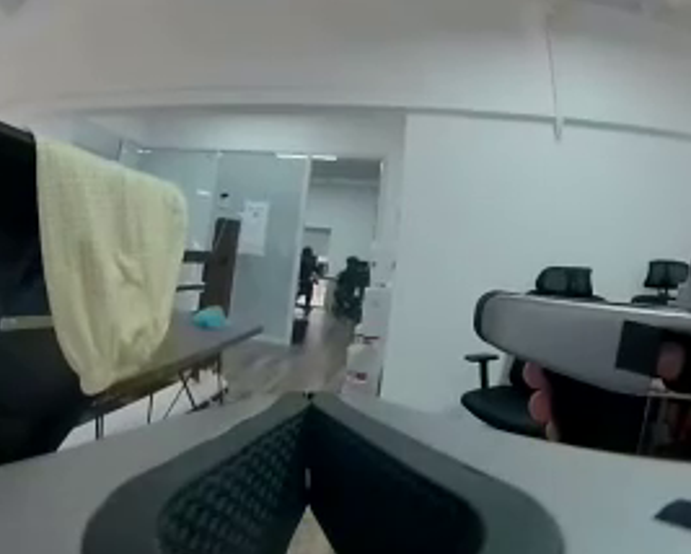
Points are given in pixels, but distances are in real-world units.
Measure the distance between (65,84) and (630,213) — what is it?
4816mm

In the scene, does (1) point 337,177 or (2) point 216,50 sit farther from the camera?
(1) point 337,177

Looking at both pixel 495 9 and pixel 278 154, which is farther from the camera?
pixel 278 154

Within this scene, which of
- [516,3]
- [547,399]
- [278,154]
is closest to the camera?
[547,399]

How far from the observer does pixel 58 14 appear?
2824 mm

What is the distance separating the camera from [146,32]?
106.60 inches

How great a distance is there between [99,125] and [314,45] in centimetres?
292.1

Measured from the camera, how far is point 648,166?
2255 mm

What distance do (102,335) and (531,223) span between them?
2.570 metres

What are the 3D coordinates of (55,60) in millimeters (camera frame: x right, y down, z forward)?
(-2891, -2060, 2868)

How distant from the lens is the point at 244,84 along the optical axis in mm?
2591

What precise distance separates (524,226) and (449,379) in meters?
1.098

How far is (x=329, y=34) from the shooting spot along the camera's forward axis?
2.463 meters

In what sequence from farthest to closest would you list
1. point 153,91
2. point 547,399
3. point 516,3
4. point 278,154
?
point 278,154, point 153,91, point 516,3, point 547,399

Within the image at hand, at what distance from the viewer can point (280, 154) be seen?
390.0 cm

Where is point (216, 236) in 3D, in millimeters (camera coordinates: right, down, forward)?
(-949, -278, 2762)

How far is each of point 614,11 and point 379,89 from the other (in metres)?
1.893

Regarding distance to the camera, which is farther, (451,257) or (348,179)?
(348,179)

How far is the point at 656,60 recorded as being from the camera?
2.154 m

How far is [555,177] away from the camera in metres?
2.362

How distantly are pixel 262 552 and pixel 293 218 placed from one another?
402.0 centimetres

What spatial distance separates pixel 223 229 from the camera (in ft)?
9.102

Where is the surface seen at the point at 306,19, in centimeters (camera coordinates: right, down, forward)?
(-26.0, -190.1, 248.0)
